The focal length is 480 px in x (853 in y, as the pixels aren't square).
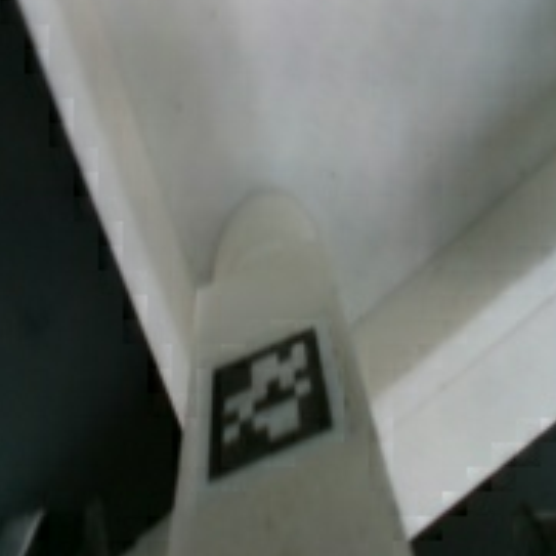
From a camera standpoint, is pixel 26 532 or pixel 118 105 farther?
pixel 118 105

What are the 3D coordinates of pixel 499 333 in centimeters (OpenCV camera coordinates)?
(5.6, 0.8, 12.4)

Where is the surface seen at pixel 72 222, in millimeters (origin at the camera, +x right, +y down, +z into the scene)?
(-58, -9, 137)

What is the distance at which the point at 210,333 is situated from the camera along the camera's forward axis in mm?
100

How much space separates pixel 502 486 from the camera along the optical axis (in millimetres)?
167

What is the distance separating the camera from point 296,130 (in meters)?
0.14

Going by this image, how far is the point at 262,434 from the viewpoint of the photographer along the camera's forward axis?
0.253 feet

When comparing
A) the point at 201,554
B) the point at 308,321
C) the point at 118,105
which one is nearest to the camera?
the point at 201,554

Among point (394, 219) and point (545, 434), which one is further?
point (545, 434)

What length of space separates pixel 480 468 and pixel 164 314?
0.09m

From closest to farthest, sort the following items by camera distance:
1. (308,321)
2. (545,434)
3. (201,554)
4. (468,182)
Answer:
(201,554)
(308,321)
(468,182)
(545,434)

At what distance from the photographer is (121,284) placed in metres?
0.14

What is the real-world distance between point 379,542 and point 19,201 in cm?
11.6

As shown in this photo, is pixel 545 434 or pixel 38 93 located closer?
pixel 38 93

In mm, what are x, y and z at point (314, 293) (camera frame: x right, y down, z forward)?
(8, 2, 101)

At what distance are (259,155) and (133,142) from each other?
0.03 metres

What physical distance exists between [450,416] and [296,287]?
0.05 metres

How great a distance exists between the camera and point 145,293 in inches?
4.42

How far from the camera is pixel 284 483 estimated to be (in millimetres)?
70

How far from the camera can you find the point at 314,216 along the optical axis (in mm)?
140

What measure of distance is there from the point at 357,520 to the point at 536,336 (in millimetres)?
83

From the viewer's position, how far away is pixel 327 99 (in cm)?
13.4

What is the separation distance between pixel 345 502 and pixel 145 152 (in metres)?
0.09
